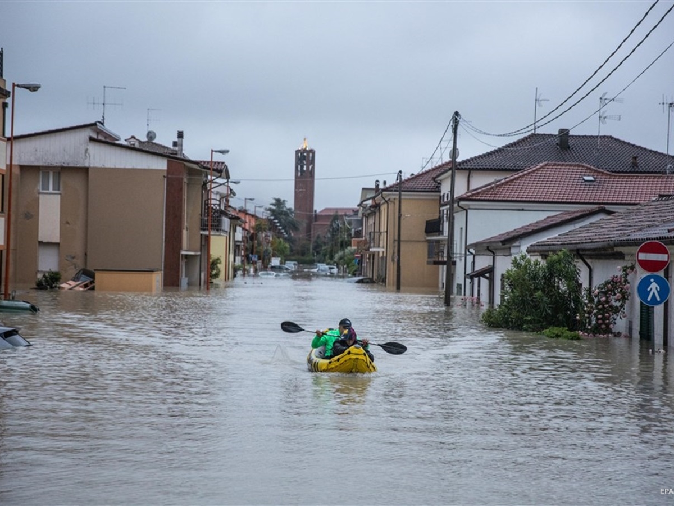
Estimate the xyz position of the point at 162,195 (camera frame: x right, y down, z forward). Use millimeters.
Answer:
(-9771, -3215, 52821)

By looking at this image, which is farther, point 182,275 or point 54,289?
point 182,275

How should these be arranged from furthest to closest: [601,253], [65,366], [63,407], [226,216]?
[226,216] > [601,253] > [65,366] > [63,407]

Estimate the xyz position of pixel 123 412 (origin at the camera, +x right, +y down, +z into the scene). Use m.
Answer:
(-2.84, 2.12, 12.61)

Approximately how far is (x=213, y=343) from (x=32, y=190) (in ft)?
109

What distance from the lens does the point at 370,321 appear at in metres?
32.4

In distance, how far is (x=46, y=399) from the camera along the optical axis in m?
13.6

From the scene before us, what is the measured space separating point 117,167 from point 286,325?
106ft

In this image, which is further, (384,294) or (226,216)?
(226,216)

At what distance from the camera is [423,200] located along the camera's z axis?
74.5m

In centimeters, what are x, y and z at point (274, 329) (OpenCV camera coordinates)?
(-182, 225, 2773)

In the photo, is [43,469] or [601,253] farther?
[601,253]

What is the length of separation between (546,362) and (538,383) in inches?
145

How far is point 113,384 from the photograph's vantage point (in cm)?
1526

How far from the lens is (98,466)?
9.25 meters

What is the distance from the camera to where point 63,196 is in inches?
2066

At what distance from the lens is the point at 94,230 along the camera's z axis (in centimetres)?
5222

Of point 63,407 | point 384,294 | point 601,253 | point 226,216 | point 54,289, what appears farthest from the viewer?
point 226,216

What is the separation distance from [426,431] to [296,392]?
3634mm

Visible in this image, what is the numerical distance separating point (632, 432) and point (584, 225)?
2693cm

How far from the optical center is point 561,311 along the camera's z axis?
2894 centimetres

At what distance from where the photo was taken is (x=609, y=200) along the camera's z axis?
52.6m

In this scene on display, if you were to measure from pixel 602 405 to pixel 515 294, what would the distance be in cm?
1516
